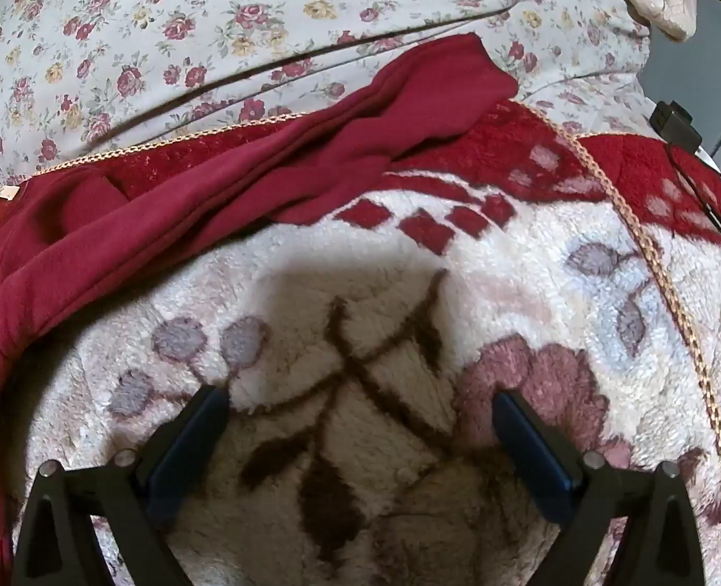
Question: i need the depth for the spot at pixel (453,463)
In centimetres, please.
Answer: 9cm

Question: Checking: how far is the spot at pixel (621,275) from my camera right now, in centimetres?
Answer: 13cm

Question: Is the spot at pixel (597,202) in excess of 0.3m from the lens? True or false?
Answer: false

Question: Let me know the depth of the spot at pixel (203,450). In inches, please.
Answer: 3in

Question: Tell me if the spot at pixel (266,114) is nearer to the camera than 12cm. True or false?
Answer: false

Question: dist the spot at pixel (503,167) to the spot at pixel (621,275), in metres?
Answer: 0.10m

